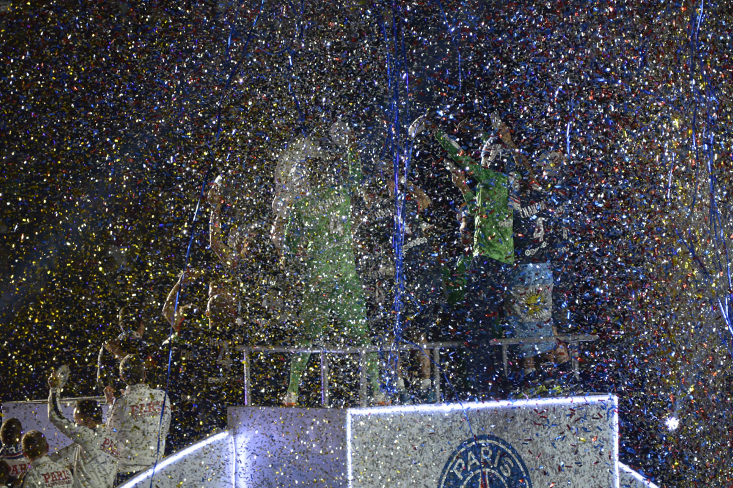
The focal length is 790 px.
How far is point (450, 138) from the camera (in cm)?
542.9
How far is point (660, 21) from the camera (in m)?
5.133
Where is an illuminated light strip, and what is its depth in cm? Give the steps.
Position in the image: (487, 406)
Endpoints: (349, 410), (615, 399)
Size in the image = √((615 - 349)² + (410 - 399)²) = 266 px
Physical size ≈ 152.6 cm
Depth = focal length · physical size / size in the image = 790 · 152.6 / 266 = 453.2 cm
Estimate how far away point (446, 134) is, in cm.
542.9
